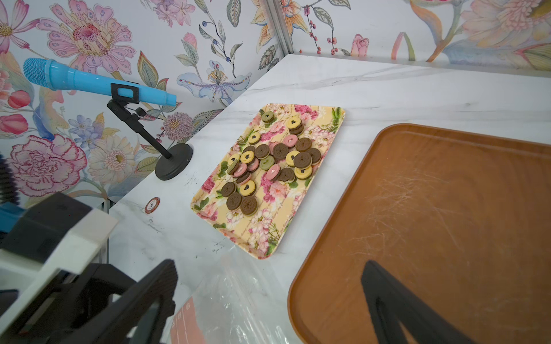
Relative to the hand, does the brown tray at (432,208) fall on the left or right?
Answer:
From what I can see, right.
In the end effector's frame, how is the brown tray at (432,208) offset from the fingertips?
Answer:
It's 7.5 inches to the right, 2.2 inches down and 4.8 inches forward.
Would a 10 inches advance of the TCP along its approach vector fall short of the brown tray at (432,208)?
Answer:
no
